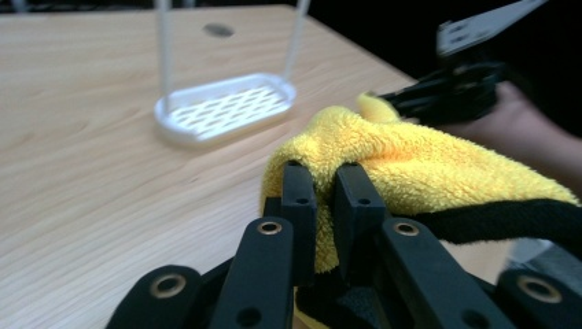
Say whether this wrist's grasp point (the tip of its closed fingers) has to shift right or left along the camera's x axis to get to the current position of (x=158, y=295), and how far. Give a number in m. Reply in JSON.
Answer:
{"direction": "left", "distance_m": 0.034}

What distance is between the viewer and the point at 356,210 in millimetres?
77

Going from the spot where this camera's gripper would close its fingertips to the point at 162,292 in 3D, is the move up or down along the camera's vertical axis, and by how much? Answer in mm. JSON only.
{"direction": "down", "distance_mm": 17}

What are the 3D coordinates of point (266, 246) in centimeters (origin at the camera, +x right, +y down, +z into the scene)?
(-0.5, 1.8, 6.6)

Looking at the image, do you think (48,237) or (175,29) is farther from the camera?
(175,29)

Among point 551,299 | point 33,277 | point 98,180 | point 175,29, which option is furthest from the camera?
point 175,29

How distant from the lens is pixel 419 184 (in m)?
0.099

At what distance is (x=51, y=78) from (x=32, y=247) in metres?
0.206

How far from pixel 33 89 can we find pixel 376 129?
348 mm

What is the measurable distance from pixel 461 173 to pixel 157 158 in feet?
0.832

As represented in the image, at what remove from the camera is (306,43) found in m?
0.560

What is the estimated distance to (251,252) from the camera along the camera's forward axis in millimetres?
63

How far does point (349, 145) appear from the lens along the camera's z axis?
115 millimetres

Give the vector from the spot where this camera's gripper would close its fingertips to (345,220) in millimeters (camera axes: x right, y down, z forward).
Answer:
(6, 8, -29)

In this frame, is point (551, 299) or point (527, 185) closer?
point (551, 299)

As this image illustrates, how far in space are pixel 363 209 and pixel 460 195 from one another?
4.0cm

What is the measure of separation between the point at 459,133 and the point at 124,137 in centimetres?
35.0

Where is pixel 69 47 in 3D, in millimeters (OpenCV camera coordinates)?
(-272, -144, 362)

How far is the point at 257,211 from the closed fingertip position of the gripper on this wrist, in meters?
0.158

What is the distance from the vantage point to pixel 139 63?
375mm

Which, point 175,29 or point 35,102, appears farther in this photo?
point 175,29

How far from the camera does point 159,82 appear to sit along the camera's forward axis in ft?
1.170

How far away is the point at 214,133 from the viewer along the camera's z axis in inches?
11.71

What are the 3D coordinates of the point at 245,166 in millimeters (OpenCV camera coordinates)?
(-46, 2, 297)

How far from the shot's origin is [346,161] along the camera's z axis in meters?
0.112

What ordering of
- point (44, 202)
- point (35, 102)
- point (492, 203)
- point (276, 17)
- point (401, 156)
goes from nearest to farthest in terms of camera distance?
point (492, 203) → point (401, 156) → point (44, 202) → point (35, 102) → point (276, 17)

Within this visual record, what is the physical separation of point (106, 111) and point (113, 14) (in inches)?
9.59
